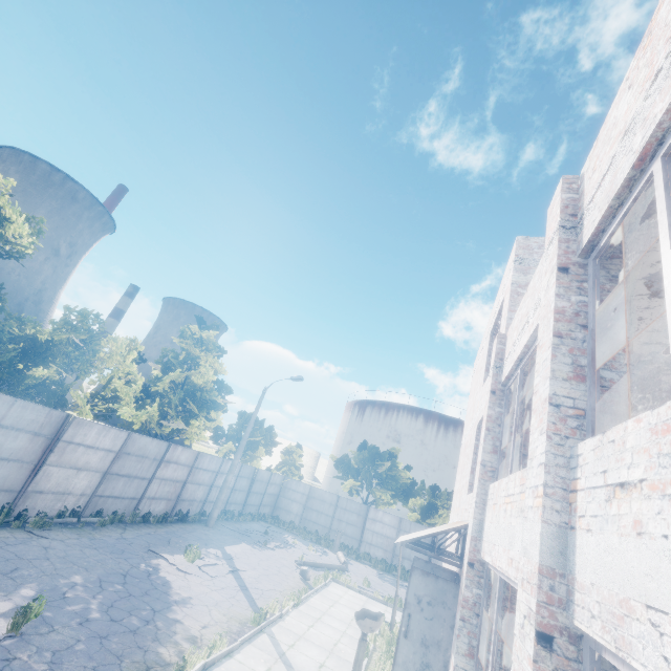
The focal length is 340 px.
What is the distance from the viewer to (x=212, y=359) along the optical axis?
22.5 meters

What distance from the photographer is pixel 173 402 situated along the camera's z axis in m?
19.3

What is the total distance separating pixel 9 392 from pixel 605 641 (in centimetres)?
2053

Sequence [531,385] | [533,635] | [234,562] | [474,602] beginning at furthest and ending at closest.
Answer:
[234,562]
[531,385]
[474,602]
[533,635]

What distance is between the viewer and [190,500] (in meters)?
20.5

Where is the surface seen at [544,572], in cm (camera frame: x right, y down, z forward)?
(168, 191, 270)

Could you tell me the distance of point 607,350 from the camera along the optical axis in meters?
3.37

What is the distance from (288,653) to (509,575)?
844 centimetres

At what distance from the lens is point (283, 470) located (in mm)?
34312

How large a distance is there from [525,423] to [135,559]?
44.7 feet

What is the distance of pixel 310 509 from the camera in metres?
31.3

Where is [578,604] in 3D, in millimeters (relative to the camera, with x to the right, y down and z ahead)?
(1738, 1926, 2402)

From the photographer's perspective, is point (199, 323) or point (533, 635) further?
point (199, 323)

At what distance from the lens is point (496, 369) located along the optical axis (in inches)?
314

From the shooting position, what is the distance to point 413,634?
283 inches

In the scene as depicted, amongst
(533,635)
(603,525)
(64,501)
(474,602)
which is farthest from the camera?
(64,501)

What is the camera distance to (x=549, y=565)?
8.89 ft

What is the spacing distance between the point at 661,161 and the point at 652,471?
2408 mm

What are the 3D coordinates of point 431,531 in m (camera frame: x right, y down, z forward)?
(2.44, 4.97, 8.52)

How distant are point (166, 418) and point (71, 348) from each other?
6.62 meters

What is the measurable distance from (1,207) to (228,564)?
54.0ft

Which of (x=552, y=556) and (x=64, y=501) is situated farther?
(x=64, y=501)
